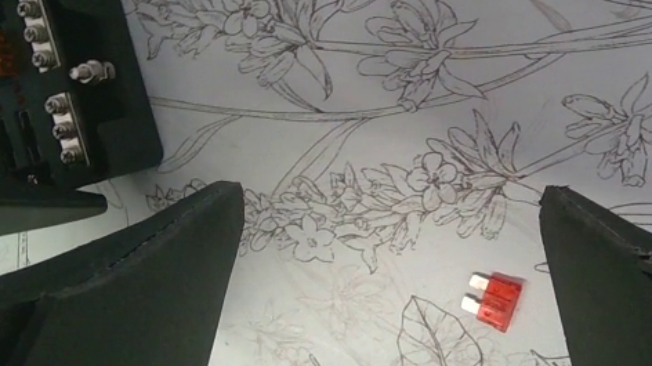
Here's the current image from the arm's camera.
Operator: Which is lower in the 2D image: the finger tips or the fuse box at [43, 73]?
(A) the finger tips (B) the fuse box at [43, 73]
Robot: A
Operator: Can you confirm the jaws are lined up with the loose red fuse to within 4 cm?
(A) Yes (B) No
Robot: B
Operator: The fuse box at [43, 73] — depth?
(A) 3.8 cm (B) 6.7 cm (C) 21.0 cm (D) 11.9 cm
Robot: C
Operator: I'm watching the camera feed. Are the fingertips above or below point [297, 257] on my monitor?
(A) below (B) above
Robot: B
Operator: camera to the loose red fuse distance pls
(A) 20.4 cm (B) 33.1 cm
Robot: A
